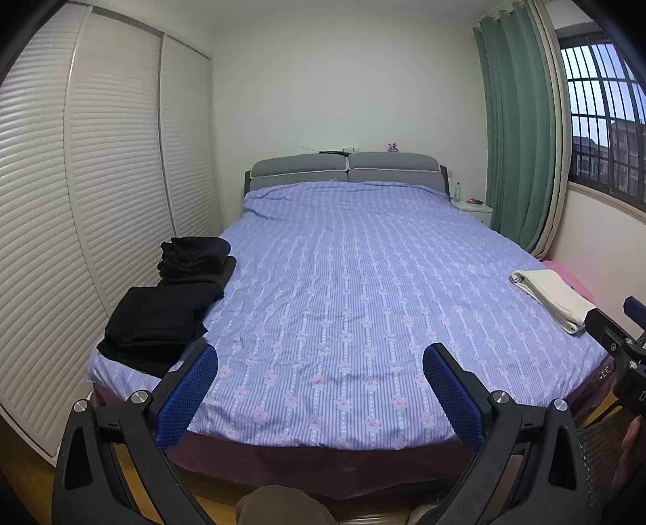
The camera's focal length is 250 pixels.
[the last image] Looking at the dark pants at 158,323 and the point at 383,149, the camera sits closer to the dark pants at 158,323.
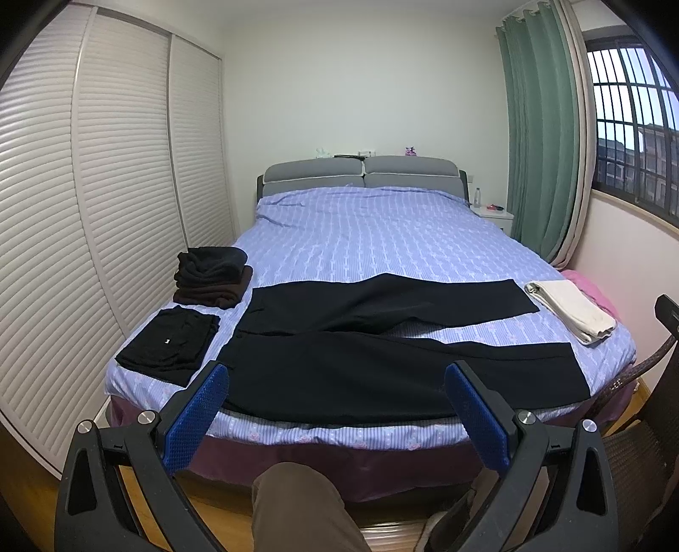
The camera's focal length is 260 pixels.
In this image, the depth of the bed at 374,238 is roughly 123.2 cm.
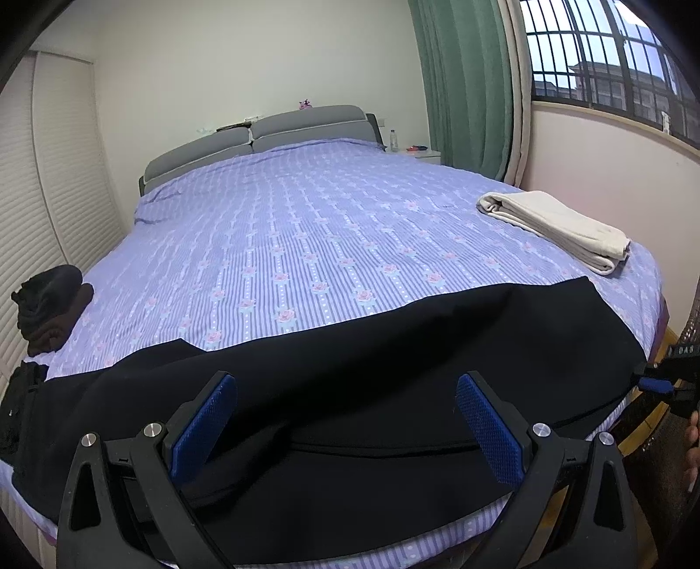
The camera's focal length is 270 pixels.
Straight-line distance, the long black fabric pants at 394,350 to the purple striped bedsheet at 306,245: 31.7 cm.
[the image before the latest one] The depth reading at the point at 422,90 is 188.5 cm.
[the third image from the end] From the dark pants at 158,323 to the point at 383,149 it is 239.6 cm.
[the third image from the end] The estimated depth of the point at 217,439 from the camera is 37.5 cm.
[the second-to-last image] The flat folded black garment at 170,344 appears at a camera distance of 59.6 cm.
